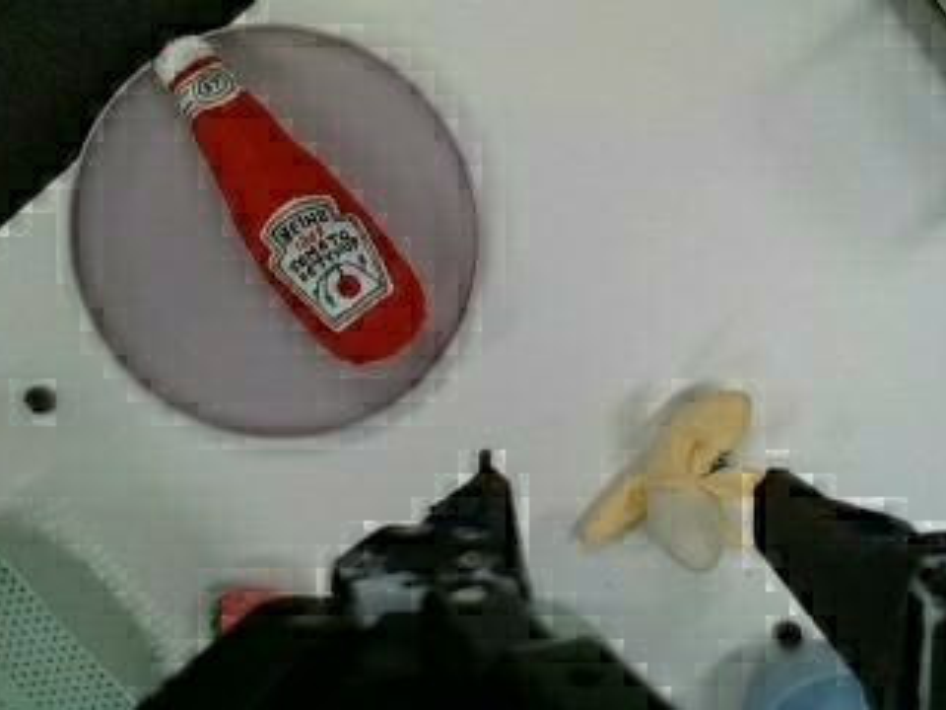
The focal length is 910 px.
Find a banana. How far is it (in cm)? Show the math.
Pixel: (675, 480)
Opposite edges: (651, 454), (740, 537)
Apparent size = √((740 − 651)² + (537 − 454)²) = 122 px
Actual size ≈ 7.9 cm
Distance = focal length × actual size ÷ apparent size = 910 × 7.9 ÷ 122 = 58.9 cm
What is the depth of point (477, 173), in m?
0.565
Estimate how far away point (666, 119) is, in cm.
57.1
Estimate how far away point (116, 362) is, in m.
0.539
